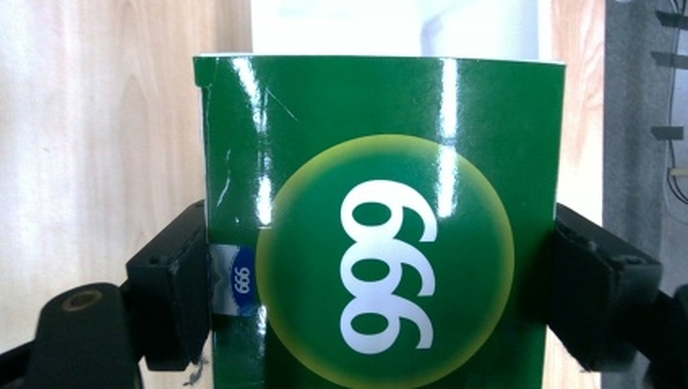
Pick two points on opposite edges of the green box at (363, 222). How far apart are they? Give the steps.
True size: about 7.6 cm
Opposite edges: (208, 221), (552, 225)
Size in the image = sqrt((552 - 208)^2 + (225 - 221)^2) = 344 px
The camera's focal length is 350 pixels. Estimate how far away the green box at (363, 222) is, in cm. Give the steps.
Depth = focal length * true size / size in the image = 350 * 7.6 / 344 = 7.7 cm
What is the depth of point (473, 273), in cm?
7.8
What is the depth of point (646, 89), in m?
1.14
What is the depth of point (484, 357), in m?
0.08
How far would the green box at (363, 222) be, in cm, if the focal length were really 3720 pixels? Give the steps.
Depth = focal length * true size / size in the image = 3720 * 7.6 / 344 = 82.2 cm
